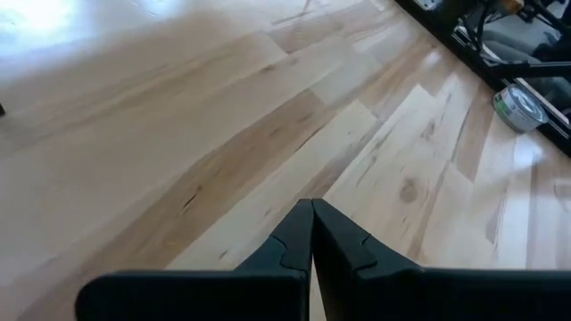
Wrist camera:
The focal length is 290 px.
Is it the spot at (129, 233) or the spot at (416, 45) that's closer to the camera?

the spot at (129, 233)

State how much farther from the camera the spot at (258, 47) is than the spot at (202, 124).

around 7.9 cm

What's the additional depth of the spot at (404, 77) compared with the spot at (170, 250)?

around 24.3 cm

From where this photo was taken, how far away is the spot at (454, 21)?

around 54.4 cm

